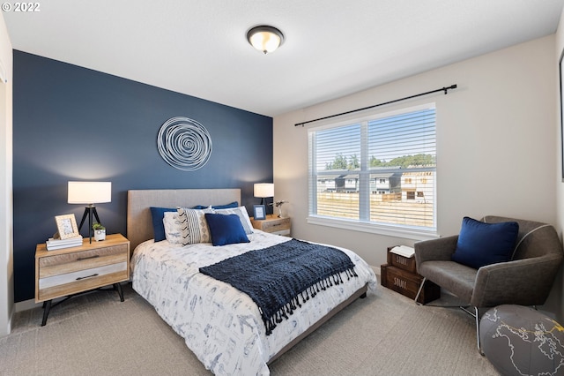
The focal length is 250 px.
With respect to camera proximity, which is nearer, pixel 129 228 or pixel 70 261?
pixel 70 261

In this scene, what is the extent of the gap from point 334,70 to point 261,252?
7.16ft

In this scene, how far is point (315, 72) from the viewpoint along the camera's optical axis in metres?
2.89

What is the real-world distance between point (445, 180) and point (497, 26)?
4.78 ft

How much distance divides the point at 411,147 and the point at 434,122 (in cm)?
37

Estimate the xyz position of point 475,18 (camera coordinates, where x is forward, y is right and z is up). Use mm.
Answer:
(1949, 1529, 1341)

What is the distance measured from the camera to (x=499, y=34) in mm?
2172

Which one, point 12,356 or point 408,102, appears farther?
point 408,102

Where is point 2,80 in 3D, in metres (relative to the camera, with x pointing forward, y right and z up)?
(1.96, -2.23, 0.85)

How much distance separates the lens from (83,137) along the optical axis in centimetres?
278

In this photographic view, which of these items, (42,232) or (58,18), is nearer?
(58,18)

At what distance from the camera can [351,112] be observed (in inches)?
140

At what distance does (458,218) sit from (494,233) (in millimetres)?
552

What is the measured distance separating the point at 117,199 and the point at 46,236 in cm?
73

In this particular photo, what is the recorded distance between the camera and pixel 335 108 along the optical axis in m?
3.78

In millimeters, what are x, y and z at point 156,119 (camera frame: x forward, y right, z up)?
(3320, -1691, 920)

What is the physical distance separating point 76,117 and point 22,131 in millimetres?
466

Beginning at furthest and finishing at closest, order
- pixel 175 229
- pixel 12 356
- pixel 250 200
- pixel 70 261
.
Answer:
pixel 250 200, pixel 175 229, pixel 70 261, pixel 12 356

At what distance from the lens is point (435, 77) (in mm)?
2820

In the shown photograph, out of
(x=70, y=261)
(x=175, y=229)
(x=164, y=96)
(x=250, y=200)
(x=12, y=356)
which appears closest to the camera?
(x=12, y=356)

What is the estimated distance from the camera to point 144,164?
127 inches

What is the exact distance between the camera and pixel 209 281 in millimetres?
1869

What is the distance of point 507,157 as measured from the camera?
2.40 meters
